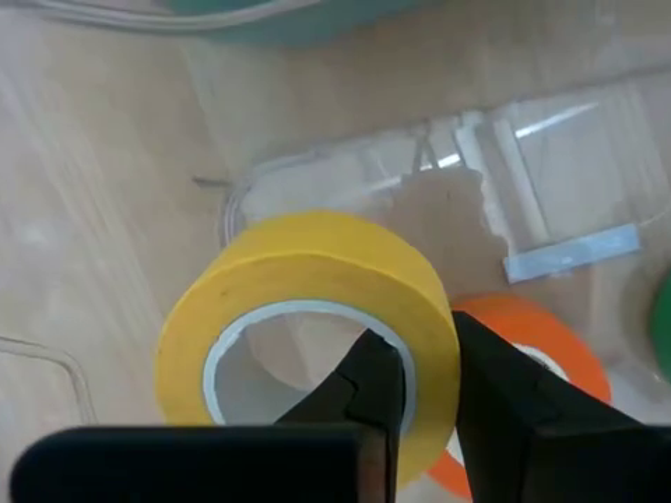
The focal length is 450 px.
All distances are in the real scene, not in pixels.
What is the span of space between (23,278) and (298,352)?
0.385 feet

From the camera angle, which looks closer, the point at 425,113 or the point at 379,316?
the point at 379,316

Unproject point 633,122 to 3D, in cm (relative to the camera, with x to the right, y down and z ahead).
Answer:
(10.0, -4.3, 14.1)

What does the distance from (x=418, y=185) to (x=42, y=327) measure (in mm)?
163

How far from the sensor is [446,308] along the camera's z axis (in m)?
0.086

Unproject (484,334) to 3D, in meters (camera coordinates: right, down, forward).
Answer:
(0.030, 0.017, 0.088)

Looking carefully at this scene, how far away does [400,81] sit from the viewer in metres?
0.155

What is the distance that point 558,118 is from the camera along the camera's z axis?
14.6 centimetres

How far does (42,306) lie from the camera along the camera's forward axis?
0.636 ft

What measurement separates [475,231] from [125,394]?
15.4cm

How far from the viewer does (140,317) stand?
18.6 cm

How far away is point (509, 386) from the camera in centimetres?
6.6

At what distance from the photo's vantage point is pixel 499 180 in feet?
0.498

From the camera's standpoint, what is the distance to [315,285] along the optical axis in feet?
0.269

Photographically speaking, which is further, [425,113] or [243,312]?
[425,113]

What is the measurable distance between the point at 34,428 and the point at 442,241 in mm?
188

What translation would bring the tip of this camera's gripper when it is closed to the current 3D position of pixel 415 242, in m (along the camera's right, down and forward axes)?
(0.008, -0.022, 0.053)

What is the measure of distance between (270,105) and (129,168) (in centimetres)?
6.1

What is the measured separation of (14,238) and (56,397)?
0.068m

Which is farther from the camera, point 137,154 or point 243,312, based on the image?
point 137,154

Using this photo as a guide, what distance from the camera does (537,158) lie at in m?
0.148

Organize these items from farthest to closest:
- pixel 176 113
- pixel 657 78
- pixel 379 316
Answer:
pixel 176 113 → pixel 657 78 → pixel 379 316

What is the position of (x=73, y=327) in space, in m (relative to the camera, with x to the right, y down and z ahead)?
(-0.105, 0.031, 0.192)

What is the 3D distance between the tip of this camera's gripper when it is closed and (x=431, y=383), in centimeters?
2.4

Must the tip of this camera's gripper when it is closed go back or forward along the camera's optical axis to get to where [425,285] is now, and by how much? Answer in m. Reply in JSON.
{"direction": "back", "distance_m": 0.023}

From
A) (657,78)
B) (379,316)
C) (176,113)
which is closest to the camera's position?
(379,316)

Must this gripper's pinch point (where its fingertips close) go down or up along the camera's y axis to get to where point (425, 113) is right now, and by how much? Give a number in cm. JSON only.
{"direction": "up", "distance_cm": 6.7}
